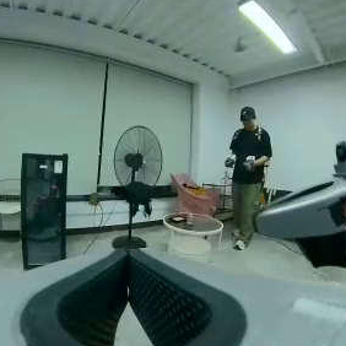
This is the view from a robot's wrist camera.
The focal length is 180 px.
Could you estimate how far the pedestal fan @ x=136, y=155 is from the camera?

I'd say 2176 mm.

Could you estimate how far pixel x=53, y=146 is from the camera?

I'd say 2174 mm.

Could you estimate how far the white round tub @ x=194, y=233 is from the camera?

I'd say 1693 mm.

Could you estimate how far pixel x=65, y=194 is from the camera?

I'd say 1438 mm.

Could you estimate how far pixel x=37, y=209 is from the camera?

I'd say 1296 mm.

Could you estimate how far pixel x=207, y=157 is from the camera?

I'd say 3782 mm.

